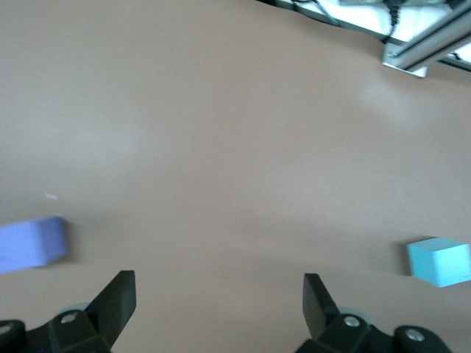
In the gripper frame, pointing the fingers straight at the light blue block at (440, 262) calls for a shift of 33.2 centimeters to the right and 9.4 centimeters down.
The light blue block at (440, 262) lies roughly 44.3 centimeters from the fingertips.
